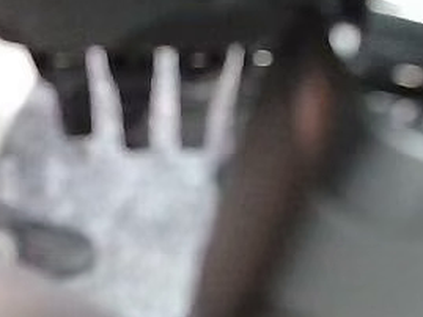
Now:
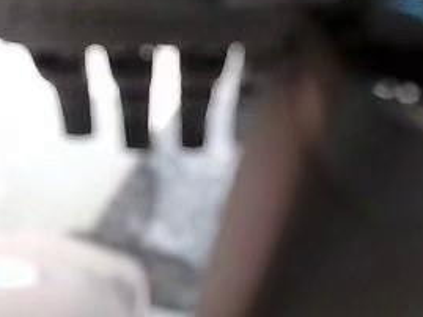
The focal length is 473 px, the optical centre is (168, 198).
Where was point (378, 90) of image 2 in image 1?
on the gripper
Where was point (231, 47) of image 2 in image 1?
on the gripper
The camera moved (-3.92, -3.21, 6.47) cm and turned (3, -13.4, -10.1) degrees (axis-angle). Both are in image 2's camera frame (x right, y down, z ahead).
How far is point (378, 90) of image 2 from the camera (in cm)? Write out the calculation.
Same point in image 1: it moves with the camera, so can't triangulate
Depth by eye: about 4.8 cm
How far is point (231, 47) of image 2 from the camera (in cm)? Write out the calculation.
Same point in image 1: it moves with the camera, so can't triangulate
Depth by eye: about 6.4 cm
